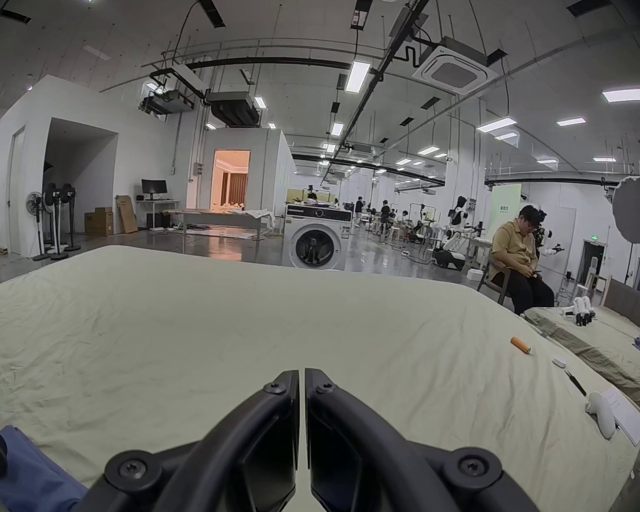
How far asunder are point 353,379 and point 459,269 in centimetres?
493.0

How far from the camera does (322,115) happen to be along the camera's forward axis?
26.693ft

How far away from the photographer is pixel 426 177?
24.785 ft

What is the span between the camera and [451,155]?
621.3 cm

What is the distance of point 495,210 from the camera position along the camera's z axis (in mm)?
4543

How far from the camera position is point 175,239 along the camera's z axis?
417.5cm

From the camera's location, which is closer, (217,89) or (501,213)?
(501,213)

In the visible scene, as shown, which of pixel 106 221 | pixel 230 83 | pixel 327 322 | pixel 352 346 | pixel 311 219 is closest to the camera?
pixel 352 346

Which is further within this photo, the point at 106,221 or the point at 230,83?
the point at 230,83

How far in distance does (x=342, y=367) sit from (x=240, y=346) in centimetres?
19.9

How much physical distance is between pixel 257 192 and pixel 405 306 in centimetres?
652.1

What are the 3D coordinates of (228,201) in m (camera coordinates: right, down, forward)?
(-2.774, -1.689, 6.764)

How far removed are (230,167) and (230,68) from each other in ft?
10.884

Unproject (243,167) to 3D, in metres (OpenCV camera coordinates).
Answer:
(-2.264, -2.711, 6.603)

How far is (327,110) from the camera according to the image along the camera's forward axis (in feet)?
26.462

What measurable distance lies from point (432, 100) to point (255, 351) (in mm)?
9034

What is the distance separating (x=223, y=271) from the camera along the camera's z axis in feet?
2.765

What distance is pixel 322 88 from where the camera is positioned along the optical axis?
272.54 inches

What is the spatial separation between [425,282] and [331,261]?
1.161 metres

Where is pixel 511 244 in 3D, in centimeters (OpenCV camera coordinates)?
(178.0, -13.7, 173.4)

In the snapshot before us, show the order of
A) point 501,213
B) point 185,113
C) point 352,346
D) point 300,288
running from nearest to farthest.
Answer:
1. point 352,346
2. point 300,288
3. point 501,213
4. point 185,113

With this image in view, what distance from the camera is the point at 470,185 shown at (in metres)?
5.993
